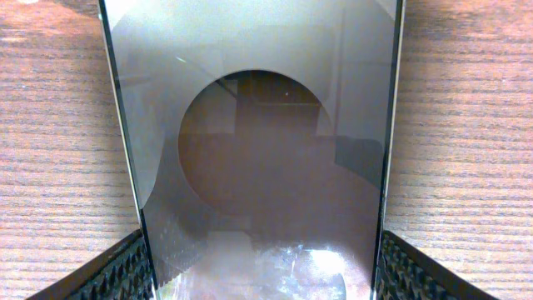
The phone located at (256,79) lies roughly 57 mm from the fingertips.
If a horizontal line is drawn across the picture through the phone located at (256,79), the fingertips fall below it.
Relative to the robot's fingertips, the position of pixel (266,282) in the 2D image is lower.
